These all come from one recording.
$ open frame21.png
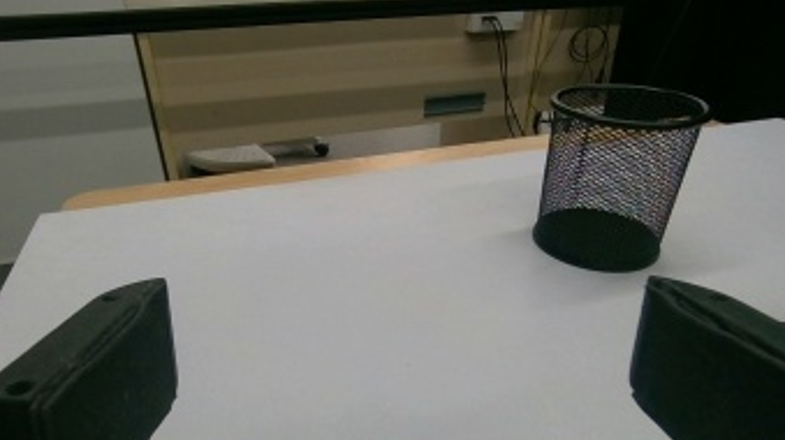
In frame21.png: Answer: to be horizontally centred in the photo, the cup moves left.
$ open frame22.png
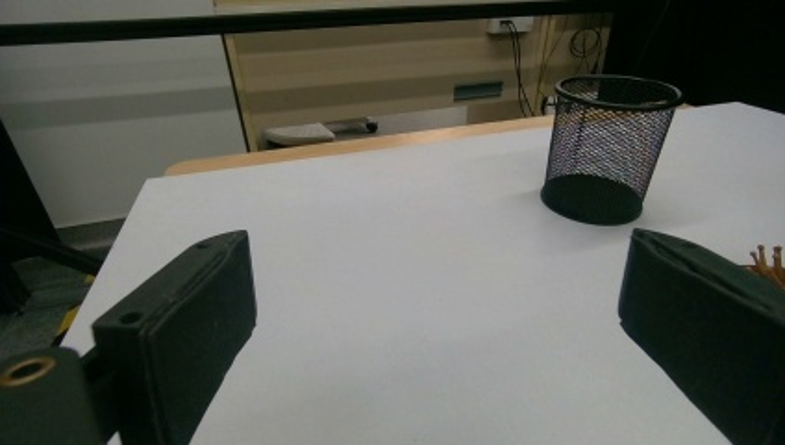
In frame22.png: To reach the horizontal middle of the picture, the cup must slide left.
